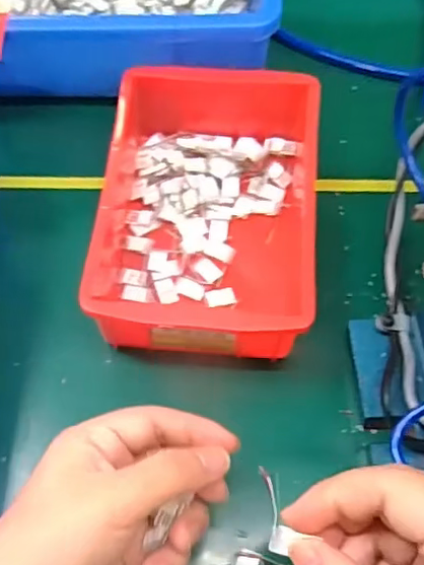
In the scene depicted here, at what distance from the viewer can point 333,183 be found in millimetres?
456

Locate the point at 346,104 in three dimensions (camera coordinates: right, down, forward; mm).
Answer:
(103, -134, 497)

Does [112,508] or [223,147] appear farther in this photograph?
[223,147]

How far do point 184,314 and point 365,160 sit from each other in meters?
0.199

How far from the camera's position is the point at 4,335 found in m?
0.386

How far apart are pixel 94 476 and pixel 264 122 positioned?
0.304 metres

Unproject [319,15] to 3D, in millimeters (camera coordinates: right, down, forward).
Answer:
(87, -217, 542)

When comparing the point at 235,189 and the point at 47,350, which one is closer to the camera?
the point at 47,350

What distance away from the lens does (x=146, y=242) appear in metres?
0.416

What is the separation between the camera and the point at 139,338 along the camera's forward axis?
0.363 m

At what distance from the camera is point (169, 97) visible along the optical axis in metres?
0.448

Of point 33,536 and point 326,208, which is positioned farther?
point 326,208

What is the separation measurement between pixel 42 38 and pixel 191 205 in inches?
6.08

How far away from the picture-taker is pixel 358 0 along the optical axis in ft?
1.783

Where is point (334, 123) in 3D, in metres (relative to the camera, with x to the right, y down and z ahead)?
(0.092, -0.118, 0.485)

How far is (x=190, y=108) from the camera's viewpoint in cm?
45.3

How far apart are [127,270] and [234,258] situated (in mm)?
75

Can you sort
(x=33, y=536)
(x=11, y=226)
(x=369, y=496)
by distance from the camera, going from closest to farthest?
(x=369, y=496)
(x=33, y=536)
(x=11, y=226)

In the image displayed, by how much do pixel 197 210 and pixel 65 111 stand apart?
17.3 centimetres

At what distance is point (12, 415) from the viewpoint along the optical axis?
35.8 centimetres

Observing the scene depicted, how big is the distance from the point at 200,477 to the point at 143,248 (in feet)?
0.653

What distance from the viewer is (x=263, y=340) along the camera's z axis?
0.363 metres

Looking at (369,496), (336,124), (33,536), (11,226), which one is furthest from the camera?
(336,124)
